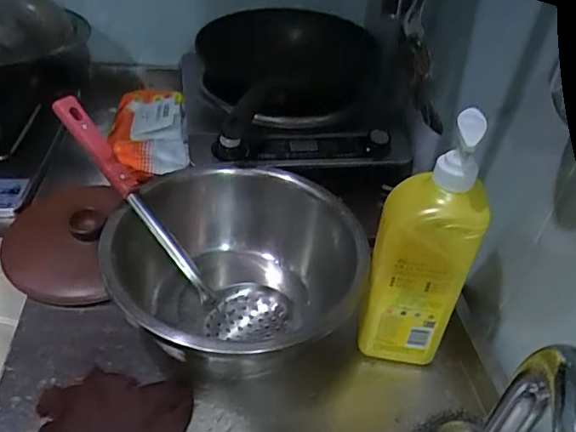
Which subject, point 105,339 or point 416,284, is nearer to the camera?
point 416,284

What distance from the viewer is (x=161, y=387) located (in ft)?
1.628

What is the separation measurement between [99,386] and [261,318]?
186mm

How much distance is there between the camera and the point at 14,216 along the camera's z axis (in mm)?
655

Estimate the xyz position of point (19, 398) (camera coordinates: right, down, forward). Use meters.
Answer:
(-0.254, 0.173, 0.475)

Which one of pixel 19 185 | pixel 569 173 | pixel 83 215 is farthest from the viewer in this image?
pixel 19 185

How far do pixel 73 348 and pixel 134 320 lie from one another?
123mm

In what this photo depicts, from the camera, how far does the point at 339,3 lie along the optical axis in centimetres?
103.1

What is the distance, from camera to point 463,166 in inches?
16.78

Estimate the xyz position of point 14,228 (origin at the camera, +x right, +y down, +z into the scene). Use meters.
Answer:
(-0.341, 0.015, 0.624)

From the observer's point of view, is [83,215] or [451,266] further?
[83,215]

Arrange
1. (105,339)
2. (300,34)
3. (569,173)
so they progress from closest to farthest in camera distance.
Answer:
(569,173) < (105,339) < (300,34)

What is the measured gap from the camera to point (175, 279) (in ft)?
1.909

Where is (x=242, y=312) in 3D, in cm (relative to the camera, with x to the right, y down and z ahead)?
(-5.3, 11.1, 57.9)

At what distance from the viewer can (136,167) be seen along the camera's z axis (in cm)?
71.8

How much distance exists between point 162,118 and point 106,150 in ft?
0.899

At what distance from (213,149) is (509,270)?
1.408ft

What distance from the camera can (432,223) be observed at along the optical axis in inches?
17.13

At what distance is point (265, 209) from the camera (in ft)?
2.064

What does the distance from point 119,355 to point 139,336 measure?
27 millimetres

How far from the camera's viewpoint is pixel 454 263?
1.494 ft

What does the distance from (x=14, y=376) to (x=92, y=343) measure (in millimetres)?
75
